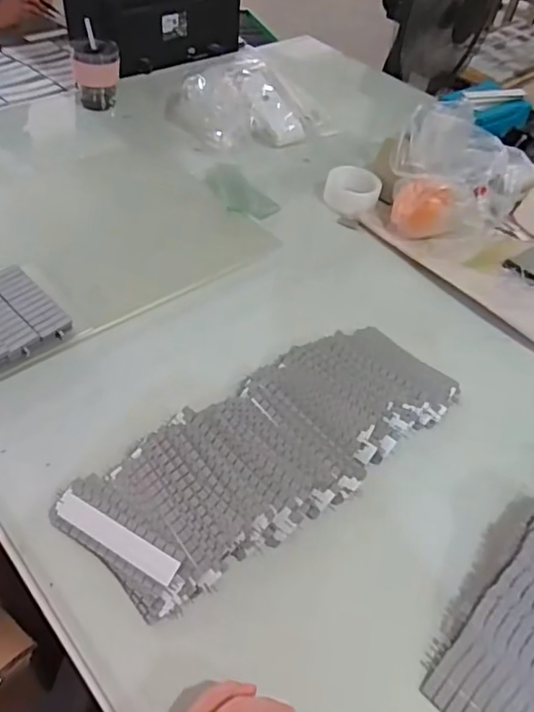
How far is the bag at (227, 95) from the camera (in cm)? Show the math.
Edge pixels: (166, 111), (302, 112)
Physical size ≈ 25.5 cm
Size in the image = √((302 − 166)² + (112 − 111)²) = 136 px
Focal length ≈ 560 px
Depth = focal length × physical size ÷ size in the image = 560 × 25.5 ÷ 136 = 105.0 cm
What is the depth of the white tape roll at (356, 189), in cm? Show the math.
Edge pixels: (323, 192), (380, 192)
Physical size ≈ 9.4 cm
Size in the image = 380 − 323 = 57 px
Depth = focal length × physical size ÷ size in the image = 560 × 9.4 ÷ 57 = 92.4 cm
